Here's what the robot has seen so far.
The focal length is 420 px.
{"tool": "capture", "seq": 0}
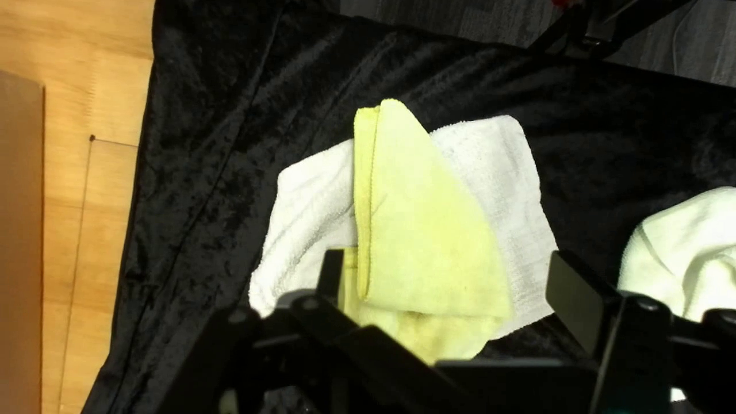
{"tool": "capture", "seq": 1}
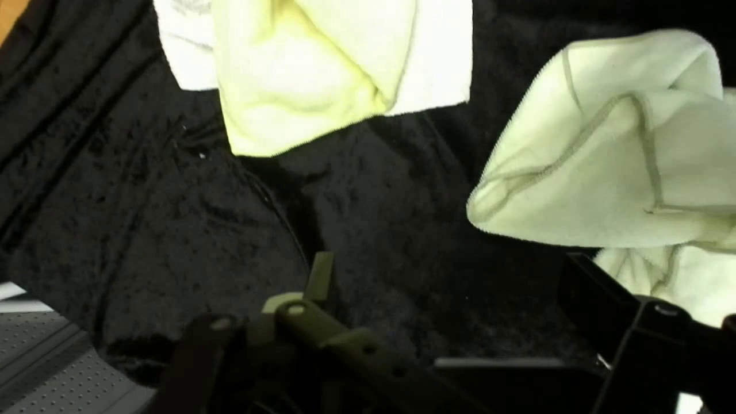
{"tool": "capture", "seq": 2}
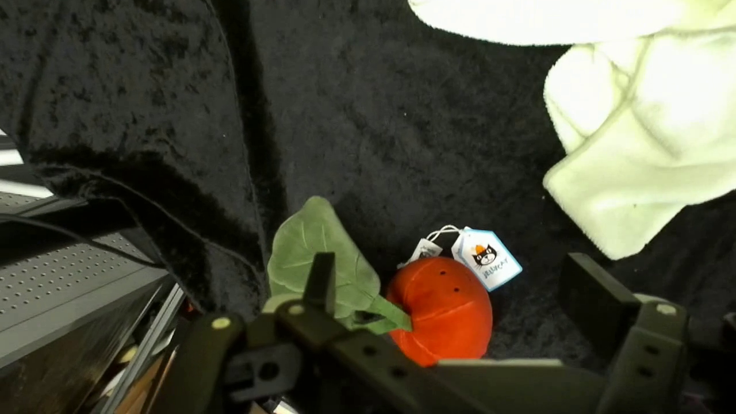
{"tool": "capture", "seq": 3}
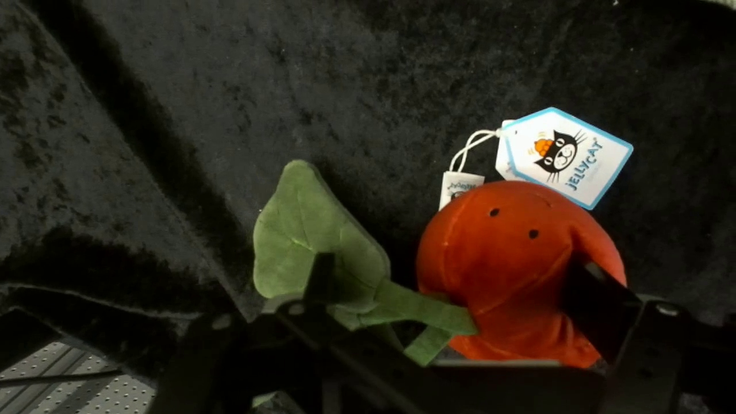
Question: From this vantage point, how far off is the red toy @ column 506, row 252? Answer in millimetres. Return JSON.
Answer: {"estimate_mm": 156}

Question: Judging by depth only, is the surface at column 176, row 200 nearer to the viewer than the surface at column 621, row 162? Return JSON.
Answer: {"estimate": false}

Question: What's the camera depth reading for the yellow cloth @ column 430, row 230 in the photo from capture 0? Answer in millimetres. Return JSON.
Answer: {"estimate_mm": 321}

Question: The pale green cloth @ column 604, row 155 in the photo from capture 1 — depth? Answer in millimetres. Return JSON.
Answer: {"estimate_mm": 316}

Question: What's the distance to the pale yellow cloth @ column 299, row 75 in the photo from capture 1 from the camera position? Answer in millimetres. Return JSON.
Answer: {"estimate_mm": 348}

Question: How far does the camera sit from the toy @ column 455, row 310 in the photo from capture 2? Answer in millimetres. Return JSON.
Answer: {"estimate_mm": 279}

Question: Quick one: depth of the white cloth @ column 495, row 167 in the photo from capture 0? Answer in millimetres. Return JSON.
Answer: {"estimate_mm": 359}

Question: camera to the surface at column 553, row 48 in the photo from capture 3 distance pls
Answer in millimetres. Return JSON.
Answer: {"estimate_mm": 179}

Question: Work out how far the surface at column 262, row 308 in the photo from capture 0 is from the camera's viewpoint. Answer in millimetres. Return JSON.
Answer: {"estimate_mm": 346}

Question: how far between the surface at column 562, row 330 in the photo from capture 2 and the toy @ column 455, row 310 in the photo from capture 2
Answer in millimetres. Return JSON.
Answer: {"estimate_mm": 111}

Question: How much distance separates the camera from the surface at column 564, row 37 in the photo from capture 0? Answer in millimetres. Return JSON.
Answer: {"estimate_mm": 389}

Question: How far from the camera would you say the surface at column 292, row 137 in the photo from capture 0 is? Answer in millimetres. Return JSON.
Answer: {"estimate_mm": 368}

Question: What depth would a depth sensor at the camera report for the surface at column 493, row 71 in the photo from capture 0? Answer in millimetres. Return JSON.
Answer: {"estimate_mm": 367}

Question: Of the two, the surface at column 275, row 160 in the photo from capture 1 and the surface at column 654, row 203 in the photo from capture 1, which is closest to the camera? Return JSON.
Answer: {"estimate": "surface at column 654, row 203 in the photo from capture 1"}

